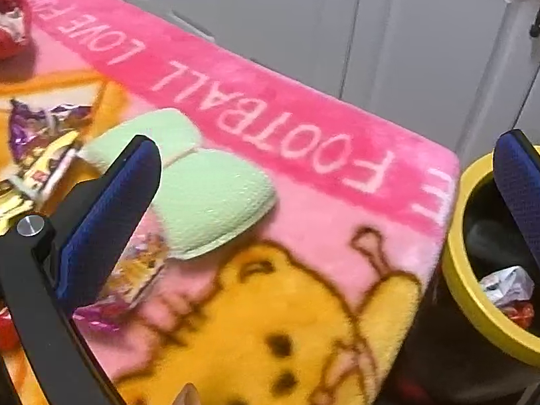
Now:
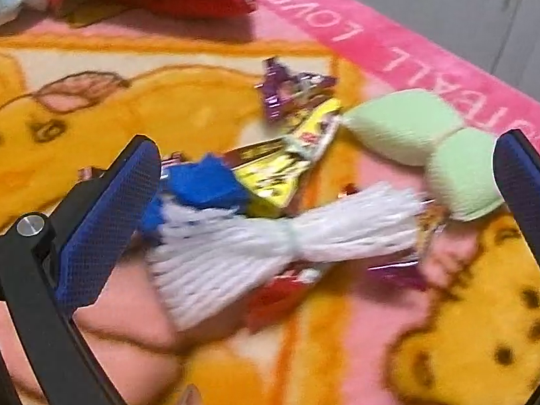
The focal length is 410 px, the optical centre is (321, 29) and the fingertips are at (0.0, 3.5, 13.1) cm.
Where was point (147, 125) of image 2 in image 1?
out of view
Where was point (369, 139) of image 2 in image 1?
[100, 172]
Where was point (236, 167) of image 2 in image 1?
out of view
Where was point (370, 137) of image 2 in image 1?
[100, 170]
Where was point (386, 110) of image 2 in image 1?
[115, 138]
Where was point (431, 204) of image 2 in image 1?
[151, 240]
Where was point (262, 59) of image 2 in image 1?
[22, 98]
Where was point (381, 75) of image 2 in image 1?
[146, 95]
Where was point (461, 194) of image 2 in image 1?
[174, 230]
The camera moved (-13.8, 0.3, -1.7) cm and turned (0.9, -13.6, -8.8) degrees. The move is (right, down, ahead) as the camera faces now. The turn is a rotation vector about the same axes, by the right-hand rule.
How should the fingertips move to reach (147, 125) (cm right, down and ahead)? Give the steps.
In image 1: out of view, so can't triangulate
Depth by eye ≈ 27.7 cm
Right of the camera ≈ -12.8 cm
Down from the camera ≈ 7.1 cm
From the fingertips = (right, down, depth) - fingertips = (-12.8, 7.1, 27.7) - (0.0, 3.5, 13.1) = (-12.8, 3.6, 14.6) cm
Is that point where the fingertips would close? no
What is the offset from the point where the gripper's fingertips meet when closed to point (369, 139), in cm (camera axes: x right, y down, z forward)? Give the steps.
In image 1: (100, 172)
Lens distortion: too large to triangulate
Depth by eye ≈ 28.8 cm
Right of the camera ≈ 3.5 cm
Down from the camera ≈ 8.0 cm
From the fingertips = (right, down, depth) - fingertips = (3.5, 8.0, 28.8) - (0.0, 3.5, 13.1) = (3.5, 4.5, 15.7) cm
Is that point where the fingertips would close? no
